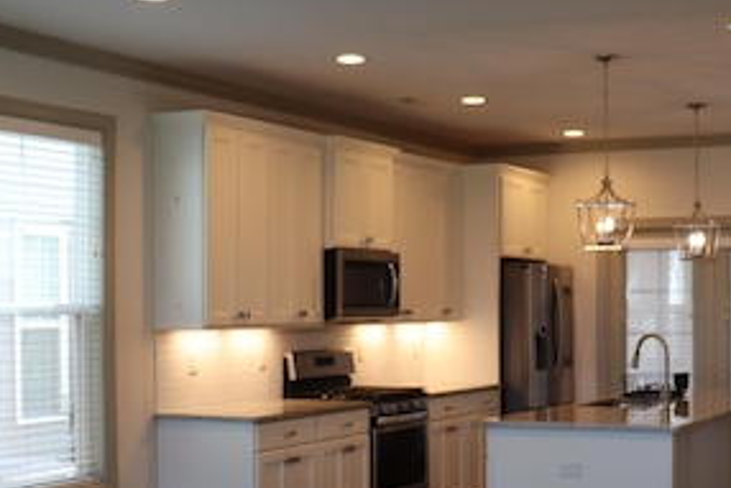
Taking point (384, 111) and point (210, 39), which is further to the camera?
point (384, 111)

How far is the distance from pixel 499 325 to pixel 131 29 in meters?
3.98

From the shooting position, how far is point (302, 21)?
599 centimetres

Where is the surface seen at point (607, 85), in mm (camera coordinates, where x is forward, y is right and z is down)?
(7403, 1359, -892)

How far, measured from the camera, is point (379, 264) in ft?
27.2

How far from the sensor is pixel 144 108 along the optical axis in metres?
6.99

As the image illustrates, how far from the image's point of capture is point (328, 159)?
7.94 m

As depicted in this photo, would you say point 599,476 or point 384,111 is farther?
point 384,111

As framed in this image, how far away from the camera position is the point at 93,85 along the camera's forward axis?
668cm

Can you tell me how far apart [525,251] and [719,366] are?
1.66 m

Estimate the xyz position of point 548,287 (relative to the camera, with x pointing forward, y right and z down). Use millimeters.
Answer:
(9476, 1320, 312)

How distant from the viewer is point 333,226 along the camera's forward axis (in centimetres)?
792

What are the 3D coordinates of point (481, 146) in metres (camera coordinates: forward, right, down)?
(10.31, 0.91, -0.75)

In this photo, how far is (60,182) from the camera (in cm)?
645

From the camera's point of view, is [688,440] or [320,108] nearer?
[688,440]

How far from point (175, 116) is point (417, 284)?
2521 mm

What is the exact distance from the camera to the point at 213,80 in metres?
7.43

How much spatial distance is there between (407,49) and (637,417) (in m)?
2.12

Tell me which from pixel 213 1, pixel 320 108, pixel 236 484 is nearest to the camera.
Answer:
pixel 213 1

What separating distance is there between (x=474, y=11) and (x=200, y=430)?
8.48ft

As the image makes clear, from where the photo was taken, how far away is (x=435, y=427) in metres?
8.31

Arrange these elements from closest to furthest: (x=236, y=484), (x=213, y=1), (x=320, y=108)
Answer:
1. (x=213, y=1)
2. (x=236, y=484)
3. (x=320, y=108)

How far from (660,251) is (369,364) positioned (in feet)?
8.04
